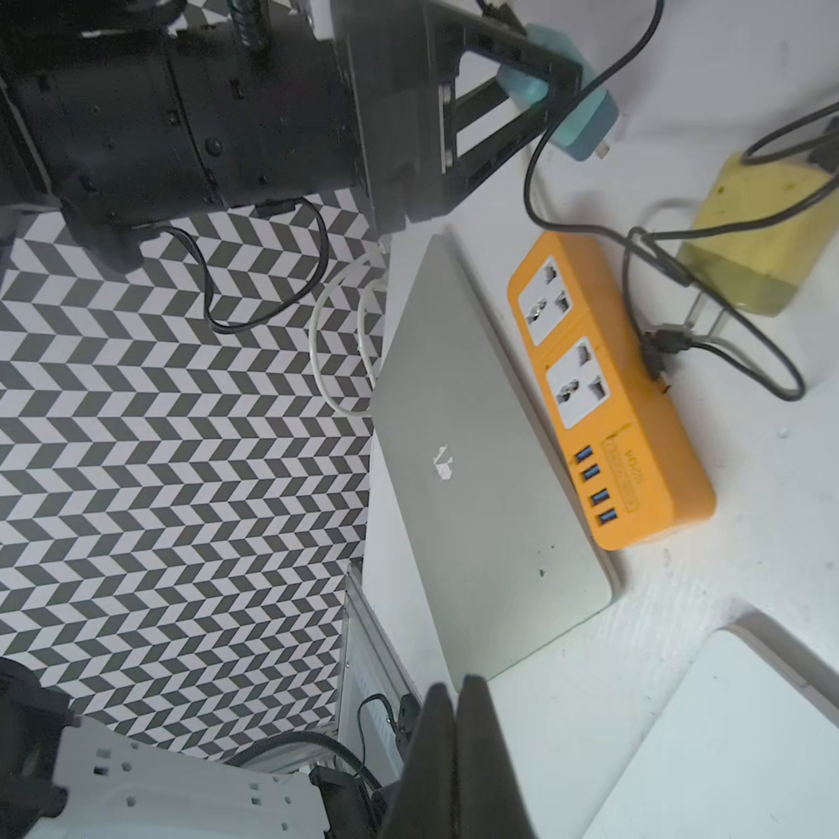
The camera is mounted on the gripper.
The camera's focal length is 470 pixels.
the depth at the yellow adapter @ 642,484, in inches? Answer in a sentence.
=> The camera is separated from the yellow adapter @ 642,484 by 8.2 inches.
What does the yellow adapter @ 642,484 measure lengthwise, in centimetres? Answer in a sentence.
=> The real-world length of the yellow adapter @ 642,484 comes to approximately 15.5 centimetres.
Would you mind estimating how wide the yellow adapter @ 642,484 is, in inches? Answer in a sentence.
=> The real width of the yellow adapter @ 642,484 is roughly 2.0 inches.
